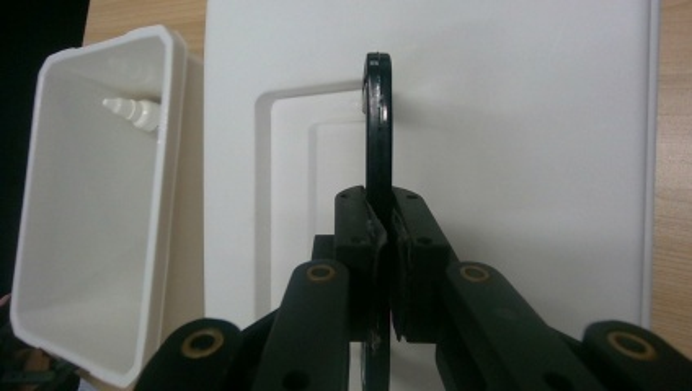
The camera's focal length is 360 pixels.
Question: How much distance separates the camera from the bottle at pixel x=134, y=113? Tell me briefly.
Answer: Depth: 0.357 m.

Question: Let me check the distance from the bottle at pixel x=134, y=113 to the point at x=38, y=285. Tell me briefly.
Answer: Estimated: 0.180 m.

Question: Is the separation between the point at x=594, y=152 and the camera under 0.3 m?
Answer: Yep

